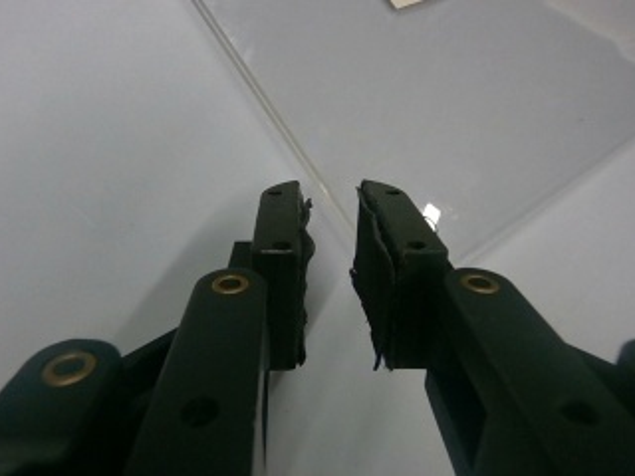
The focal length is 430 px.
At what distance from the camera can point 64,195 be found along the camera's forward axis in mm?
106

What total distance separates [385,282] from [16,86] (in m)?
0.11

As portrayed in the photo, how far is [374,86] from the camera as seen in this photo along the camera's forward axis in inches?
5.87

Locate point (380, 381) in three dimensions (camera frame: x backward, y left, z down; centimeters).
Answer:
(-11.5, -1.6, 3.8)

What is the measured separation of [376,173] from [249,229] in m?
0.05

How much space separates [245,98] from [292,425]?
9.5 cm

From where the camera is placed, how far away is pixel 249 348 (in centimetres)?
6.1

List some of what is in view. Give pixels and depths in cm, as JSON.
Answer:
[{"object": "plate", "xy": [479, 110], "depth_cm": 16.0}]

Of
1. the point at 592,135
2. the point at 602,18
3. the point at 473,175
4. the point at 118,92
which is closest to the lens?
the point at 118,92

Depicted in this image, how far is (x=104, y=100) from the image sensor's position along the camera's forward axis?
0.12 meters

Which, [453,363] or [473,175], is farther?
[473,175]

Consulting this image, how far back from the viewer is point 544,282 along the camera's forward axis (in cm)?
14.2

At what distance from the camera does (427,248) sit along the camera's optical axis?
0.08 m

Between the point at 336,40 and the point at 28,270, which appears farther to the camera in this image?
the point at 336,40

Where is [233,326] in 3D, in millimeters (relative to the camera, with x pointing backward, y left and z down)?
(-65, 13, 13)

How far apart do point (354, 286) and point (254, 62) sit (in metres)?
0.08

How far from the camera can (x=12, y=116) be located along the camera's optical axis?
0.11 meters

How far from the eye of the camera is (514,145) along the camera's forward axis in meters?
0.16
